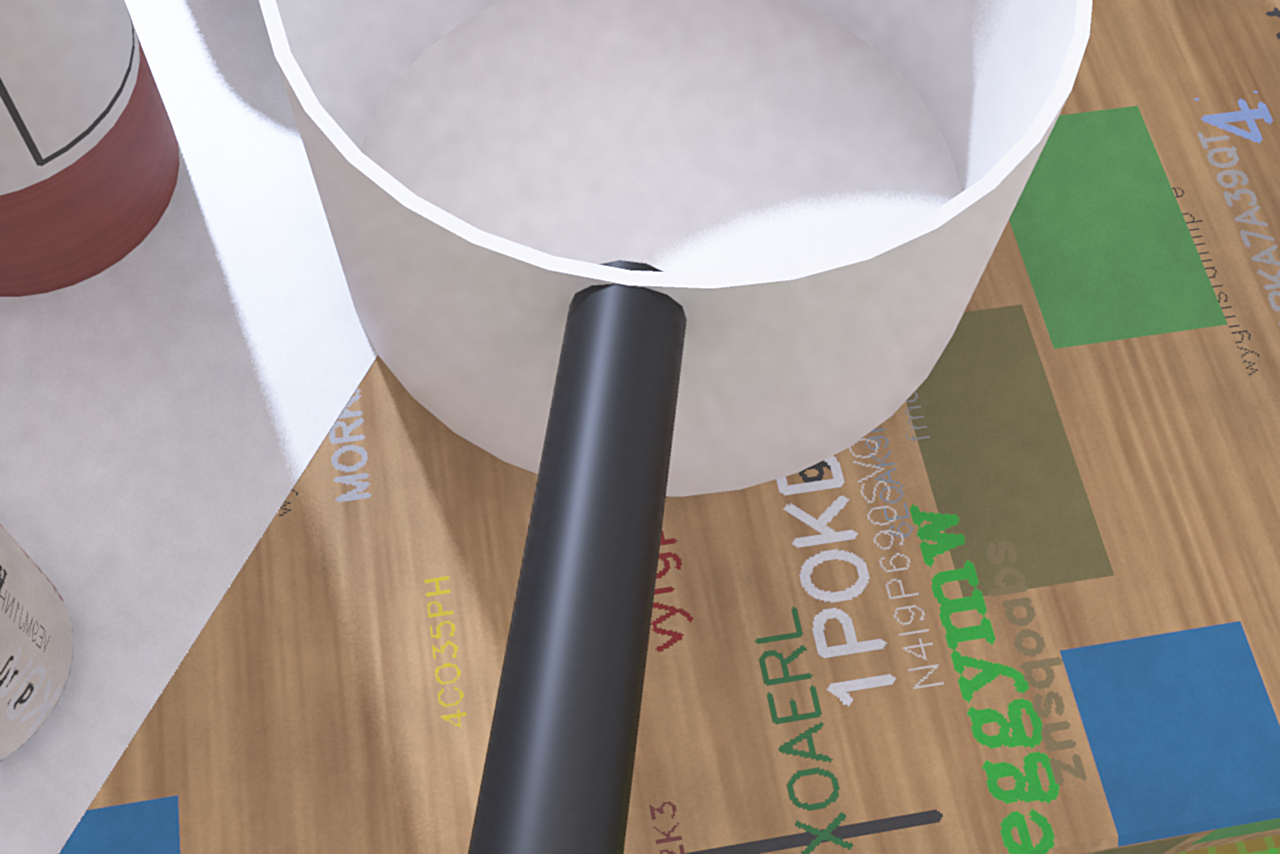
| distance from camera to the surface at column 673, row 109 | 40 cm |
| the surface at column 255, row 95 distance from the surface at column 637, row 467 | 21 cm |
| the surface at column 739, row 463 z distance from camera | 34 cm |
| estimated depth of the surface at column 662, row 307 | 27 cm |
